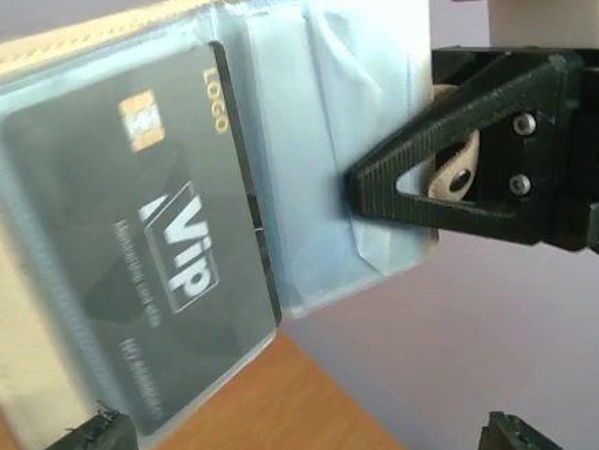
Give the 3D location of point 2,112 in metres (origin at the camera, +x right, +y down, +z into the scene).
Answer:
(-0.056, -0.021, 0.102)

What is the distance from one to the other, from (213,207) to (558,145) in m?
0.121

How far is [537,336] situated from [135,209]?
2.443ft

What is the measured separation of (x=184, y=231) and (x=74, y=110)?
40 mm

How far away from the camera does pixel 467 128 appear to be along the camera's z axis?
0.174 meters

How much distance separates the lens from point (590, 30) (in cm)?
19.2

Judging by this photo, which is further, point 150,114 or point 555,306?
point 555,306

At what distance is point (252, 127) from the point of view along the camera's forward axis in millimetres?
150

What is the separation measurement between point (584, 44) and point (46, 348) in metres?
0.199

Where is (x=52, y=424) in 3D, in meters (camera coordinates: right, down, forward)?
(-0.056, 0.046, 0.120)

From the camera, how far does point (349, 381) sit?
0.873 m

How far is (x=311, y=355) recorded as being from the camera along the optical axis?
0.895 metres

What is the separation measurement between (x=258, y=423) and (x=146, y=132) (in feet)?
1.965

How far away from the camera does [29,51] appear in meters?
0.109

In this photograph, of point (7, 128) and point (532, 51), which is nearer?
point (7, 128)

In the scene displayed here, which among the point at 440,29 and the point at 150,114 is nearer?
the point at 150,114

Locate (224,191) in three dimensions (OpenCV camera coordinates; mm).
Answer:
(-20, -9, 147)

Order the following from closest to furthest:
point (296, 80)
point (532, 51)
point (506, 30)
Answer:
point (296, 80)
point (532, 51)
point (506, 30)

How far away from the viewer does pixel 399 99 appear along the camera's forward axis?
17.2 centimetres

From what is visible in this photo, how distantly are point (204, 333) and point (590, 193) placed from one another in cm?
13.9

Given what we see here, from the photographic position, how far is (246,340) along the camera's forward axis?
0.531 feet

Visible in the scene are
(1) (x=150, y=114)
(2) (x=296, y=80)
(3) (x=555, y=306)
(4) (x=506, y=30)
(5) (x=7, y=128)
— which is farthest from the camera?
(3) (x=555, y=306)

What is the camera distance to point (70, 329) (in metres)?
0.119
